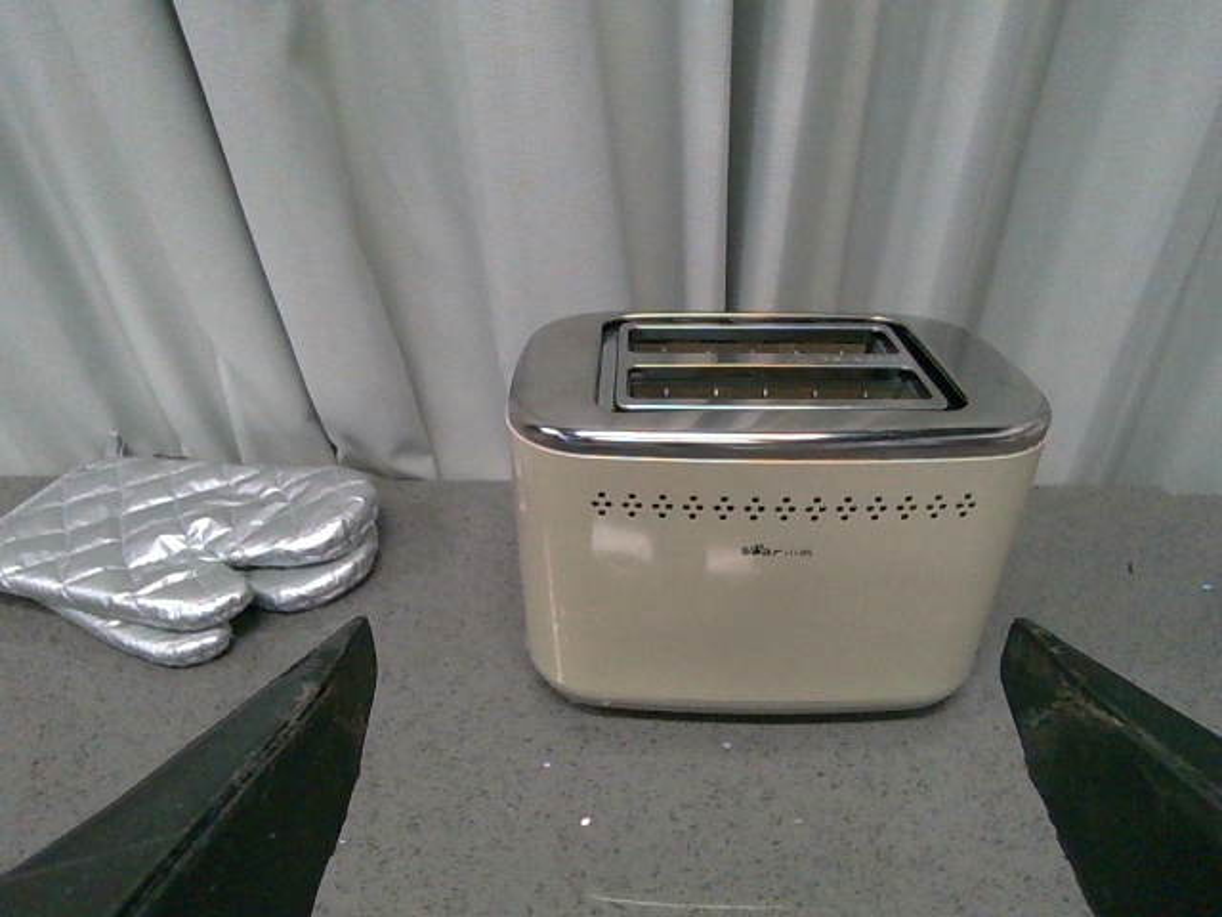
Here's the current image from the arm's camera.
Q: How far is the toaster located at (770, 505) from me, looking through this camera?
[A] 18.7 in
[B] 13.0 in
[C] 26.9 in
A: B
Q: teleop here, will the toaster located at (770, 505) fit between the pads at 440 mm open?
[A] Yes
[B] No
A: A
